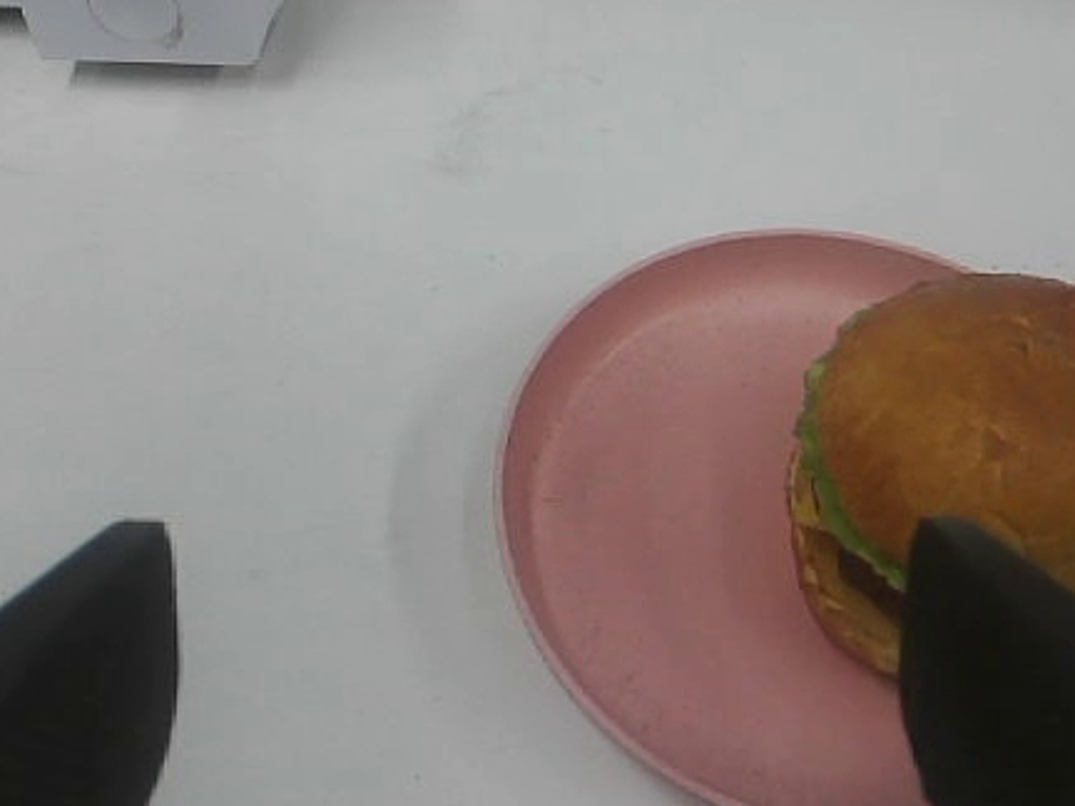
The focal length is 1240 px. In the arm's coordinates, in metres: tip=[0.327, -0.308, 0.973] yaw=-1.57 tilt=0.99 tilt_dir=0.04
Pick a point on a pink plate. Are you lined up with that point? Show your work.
Pink plate: at (643, 508)
Going straight down, the gripper lands: below the picture
Offset right in the picture: about 0.026 m
Offset up in the picture: about 0.124 m
Picture right, in the arm's axes = (cos(yaw), sin(yaw)) = (cos(-1.57), sin(-1.57)) = (0.001, -1.000)
Picture up, in the arm's axes = (-sin(yaw), cos(yaw)) = (1.000, 0.001)
Move = offset right * picture right + offset up * picture up = 0.026 * (0.001, -1.000) + 0.124 * (1.000, 0.001) = (0.124, -0.026) m
Target = tip + move = (0.327, -0.308) + (0.124, -0.026) = (0.451, -0.334) m
Distance to move = sqrt(0.124^2 + (-0.026)^2) = 0.127 m
Lined up (within 0.02 m)? 0.127 >= 0.02, so no
